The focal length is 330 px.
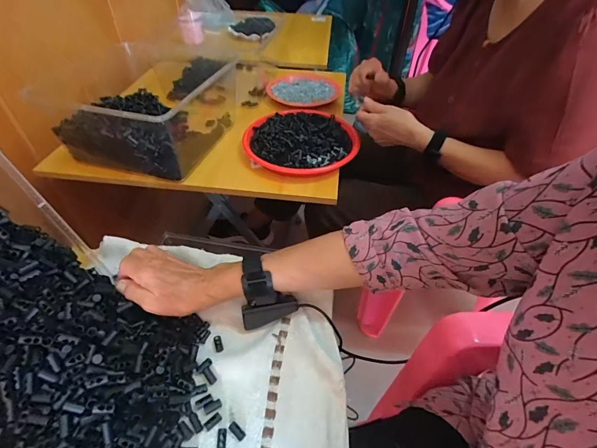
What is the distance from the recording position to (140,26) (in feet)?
3.92

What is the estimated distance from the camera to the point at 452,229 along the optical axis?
30.0cm

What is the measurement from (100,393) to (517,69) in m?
0.74

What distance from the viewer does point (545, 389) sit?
0.24m

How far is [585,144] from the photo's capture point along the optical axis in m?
0.49

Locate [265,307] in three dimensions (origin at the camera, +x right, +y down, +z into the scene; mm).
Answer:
(-41, 102, 404)

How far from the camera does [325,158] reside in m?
0.66

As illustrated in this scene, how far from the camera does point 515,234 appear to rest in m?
0.26

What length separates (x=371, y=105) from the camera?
2.072 ft

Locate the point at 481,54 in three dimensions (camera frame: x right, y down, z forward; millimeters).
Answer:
(340, -315, 613)

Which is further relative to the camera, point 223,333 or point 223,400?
point 223,333

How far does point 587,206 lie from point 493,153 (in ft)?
1.27

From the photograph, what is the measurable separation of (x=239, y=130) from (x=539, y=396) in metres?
0.71

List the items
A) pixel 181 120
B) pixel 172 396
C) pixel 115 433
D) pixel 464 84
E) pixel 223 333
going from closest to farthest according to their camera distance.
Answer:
pixel 115 433 < pixel 172 396 < pixel 223 333 < pixel 464 84 < pixel 181 120

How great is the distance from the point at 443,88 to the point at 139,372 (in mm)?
718

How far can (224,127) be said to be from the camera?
0.76 meters

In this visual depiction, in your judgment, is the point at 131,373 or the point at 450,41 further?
the point at 450,41

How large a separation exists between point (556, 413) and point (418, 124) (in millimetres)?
471

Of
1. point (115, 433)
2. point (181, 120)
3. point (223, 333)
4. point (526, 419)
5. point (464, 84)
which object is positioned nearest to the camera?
point (526, 419)

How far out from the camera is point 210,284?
15.06 inches

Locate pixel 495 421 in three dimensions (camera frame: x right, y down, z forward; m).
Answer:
(0.166, 0.166, 0.277)

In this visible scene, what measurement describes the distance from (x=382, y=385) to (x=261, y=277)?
643 mm

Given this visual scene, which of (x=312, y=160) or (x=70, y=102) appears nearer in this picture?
(x=312, y=160)
